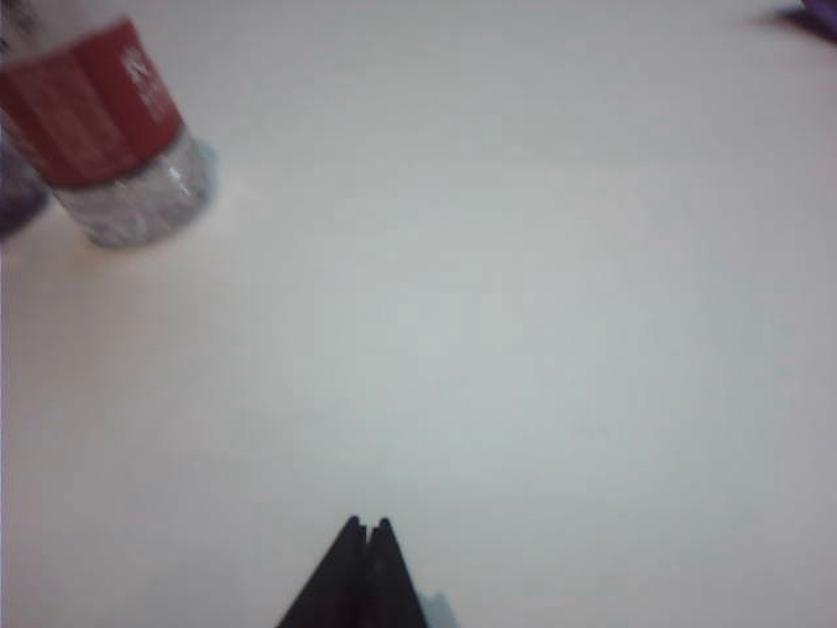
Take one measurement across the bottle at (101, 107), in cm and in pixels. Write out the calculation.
Real size ≈ 6.1 cm
Endpoints: (20, 151), (160, 77)
Size in pixels = √((160 - 20)² + (151 - 77)²) = 158 px
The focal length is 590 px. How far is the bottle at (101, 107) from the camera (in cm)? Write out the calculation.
Distance = focal length × real size / size in pixels = 590 × 6.1 / 158 = 22.8 cm
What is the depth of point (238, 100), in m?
0.35
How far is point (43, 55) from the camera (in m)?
0.21
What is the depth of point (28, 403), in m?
0.22
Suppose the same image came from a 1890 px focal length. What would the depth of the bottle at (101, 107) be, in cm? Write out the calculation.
Distance = focal length × real size / size in pixels = 1890 × 6.1 / 158 = 73.0 cm
